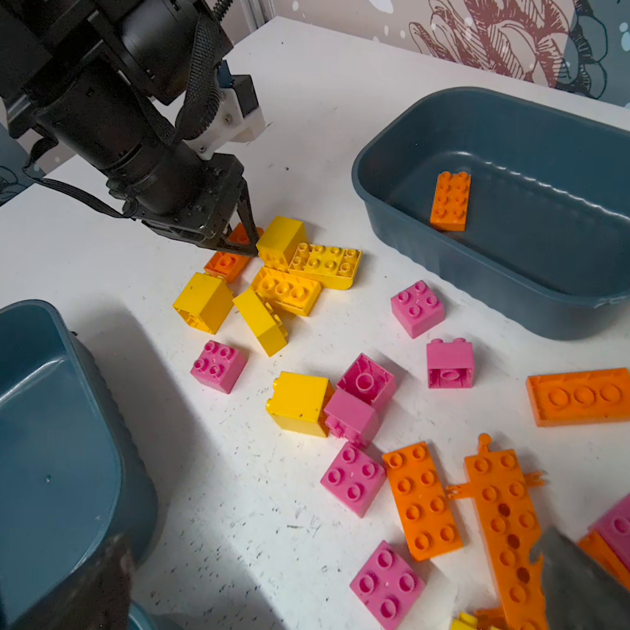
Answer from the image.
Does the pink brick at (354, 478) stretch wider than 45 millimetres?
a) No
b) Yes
a)
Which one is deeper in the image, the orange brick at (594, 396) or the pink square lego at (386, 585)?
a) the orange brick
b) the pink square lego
a)
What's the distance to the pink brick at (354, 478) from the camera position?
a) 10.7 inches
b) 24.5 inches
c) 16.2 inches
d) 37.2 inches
a)
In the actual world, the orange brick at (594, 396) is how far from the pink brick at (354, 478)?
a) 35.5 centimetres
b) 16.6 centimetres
b)
